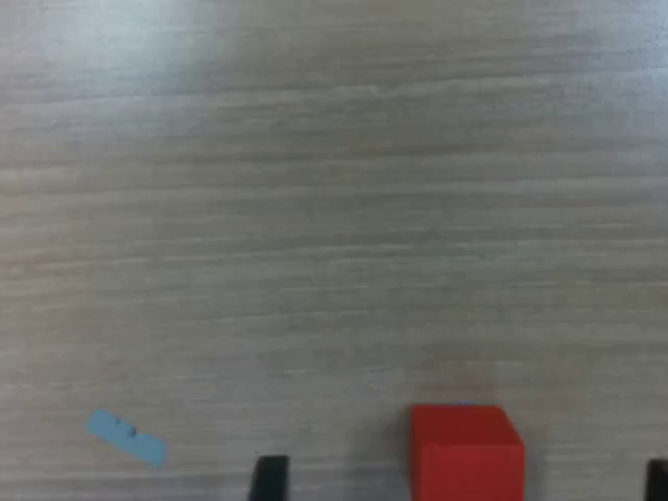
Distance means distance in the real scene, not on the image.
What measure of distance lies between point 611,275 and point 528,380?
1.42 inches

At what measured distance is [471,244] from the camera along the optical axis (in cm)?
17.1

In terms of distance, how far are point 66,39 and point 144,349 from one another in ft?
0.27

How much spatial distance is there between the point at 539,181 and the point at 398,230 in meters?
0.04

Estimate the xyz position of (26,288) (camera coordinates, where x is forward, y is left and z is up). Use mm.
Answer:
(175, 83, -10)

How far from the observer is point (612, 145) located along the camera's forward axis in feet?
0.55

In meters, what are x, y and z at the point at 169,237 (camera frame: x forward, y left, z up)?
(0.172, 0.044, 0.004)

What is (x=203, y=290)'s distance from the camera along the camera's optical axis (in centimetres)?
17.4

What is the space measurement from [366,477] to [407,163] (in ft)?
0.29

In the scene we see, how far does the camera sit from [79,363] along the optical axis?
0.583ft

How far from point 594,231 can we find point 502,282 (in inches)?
1.07

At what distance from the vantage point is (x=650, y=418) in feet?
0.58

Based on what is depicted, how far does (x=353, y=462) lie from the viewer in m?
0.18

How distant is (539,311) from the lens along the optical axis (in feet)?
0.57

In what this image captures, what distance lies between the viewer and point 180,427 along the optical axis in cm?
18.0

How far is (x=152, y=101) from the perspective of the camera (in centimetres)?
16.6

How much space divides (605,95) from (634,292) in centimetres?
5.3

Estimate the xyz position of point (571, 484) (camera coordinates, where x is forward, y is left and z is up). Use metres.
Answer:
(0.182, -0.067, -0.066)
